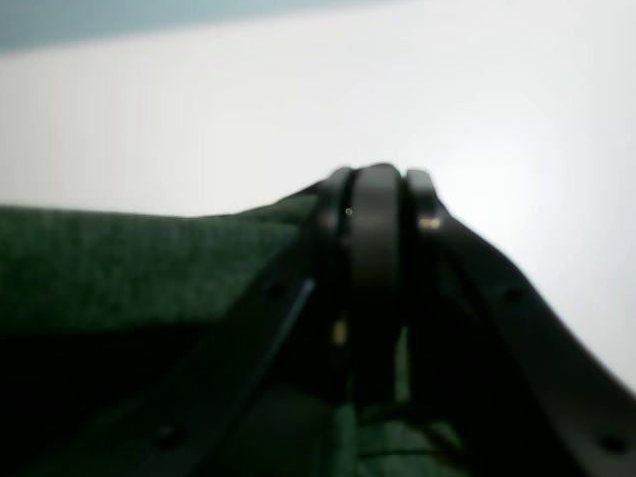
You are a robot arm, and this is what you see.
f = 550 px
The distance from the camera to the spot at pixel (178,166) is 243 mm.
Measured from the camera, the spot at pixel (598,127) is 296 mm away.
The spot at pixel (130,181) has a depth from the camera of 236 mm.
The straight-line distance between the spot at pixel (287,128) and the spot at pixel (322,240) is 174 mm.
